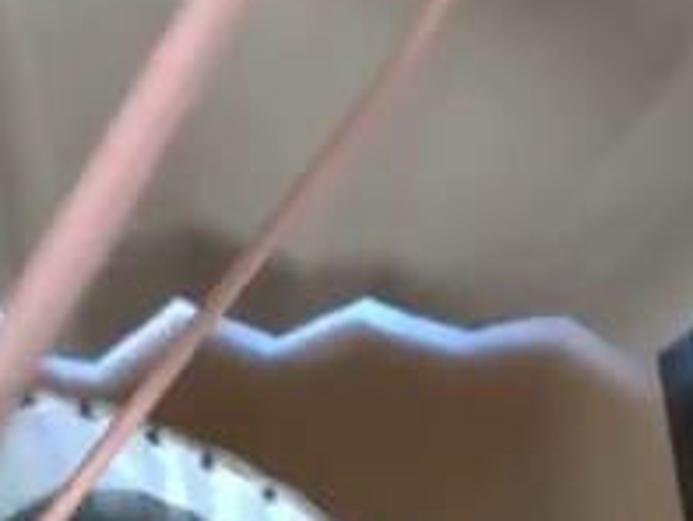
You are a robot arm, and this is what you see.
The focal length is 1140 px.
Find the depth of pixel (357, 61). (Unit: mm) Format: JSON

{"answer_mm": 748}

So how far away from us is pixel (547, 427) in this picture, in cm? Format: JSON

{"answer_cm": 117.5}

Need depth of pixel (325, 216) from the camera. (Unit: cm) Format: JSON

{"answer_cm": 96.5}

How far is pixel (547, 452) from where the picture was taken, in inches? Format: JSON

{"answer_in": 45.9}

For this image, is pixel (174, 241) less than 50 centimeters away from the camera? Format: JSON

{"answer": false}

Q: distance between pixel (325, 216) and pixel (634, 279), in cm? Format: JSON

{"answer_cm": 34.7}

